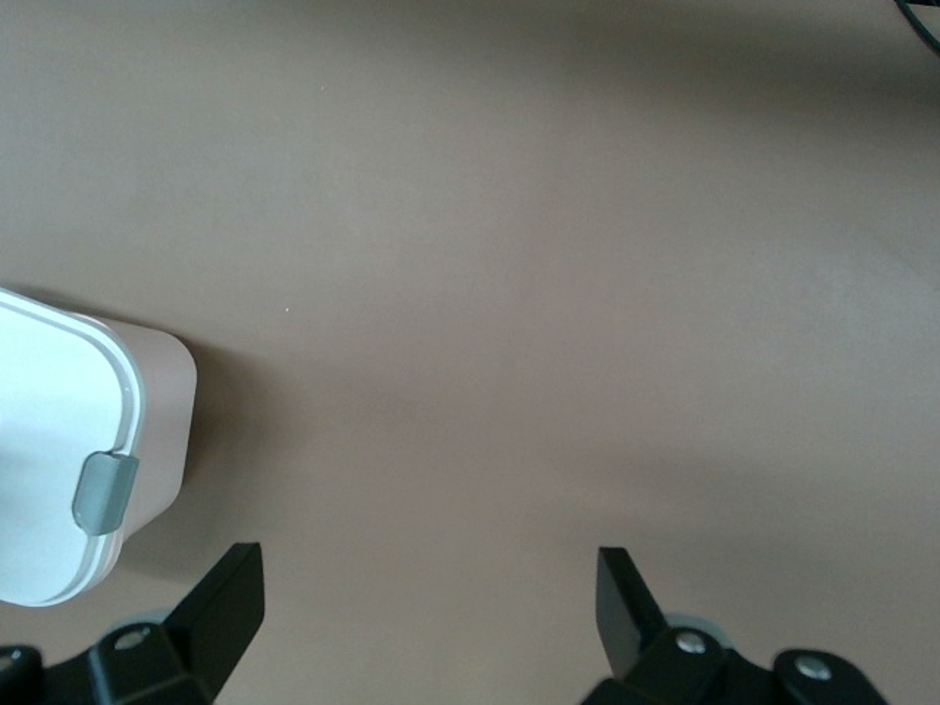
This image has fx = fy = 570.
tool tip to the lid located at x=69, y=378, in tool frame
0.298 m left, 0.010 m up, 0.276 m forward.

